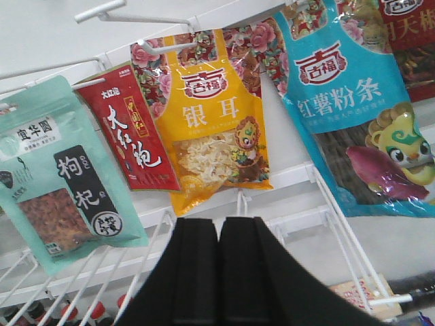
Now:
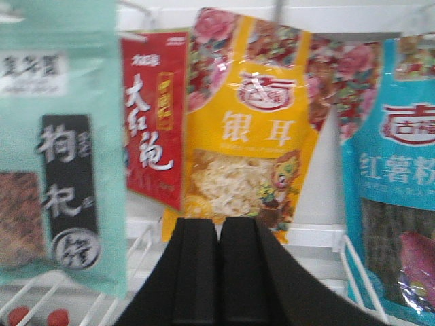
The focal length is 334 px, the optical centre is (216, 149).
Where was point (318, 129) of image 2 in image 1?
[259, 95]
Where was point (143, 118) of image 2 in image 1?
[127, 134]
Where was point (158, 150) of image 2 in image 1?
[146, 152]
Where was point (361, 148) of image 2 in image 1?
[295, 97]
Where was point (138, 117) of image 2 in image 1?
[124, 134]
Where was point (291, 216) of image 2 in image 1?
[267, 166]
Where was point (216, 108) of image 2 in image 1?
[175, 108]
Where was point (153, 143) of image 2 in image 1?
[142, 149]
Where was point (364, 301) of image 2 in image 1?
[345, 212]
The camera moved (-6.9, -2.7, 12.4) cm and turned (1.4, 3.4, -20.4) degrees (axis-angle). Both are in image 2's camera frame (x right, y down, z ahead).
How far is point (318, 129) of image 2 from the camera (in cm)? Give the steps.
Same point in image 1: (259, 95)
Lens distortion: small
Corrected for the turn = (259, 95) rotated by (-1.4, -3.4, 20.4) degrees = (254, 118)
Parallax in x = 254 - 318 = -64 px
Pixels from centre = 254 - 216 = 38 px
Depth = (focal length * move right - pixels from centre * move ahead) / parallax = (334 * (-6.9) - 38 * 12.4) / (-64) = (-2304.6 - 471.2) / (-64) = -2775.8 / (-64) = 43.4 cm
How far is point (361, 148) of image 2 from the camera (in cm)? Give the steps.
Same point in image 1: (295, 97)
Lens distortion: small
Corrected for the turn = (295, 97) rotated by (-1.4, -3.4, 20.4) degrees = (286, 133)
Parallax in x = 286 - 361 = -75 px
Pixels from centre = 286 - 216 = 70 px
Depth = (focal length * move right - pixels from centre * move ahead) / parallax = (334 * (-6.9) - 70 * 12.4) / (-75) = (-2304.6 - 868) / (-75) = -3172.6 / (-75) = 42.3 cm
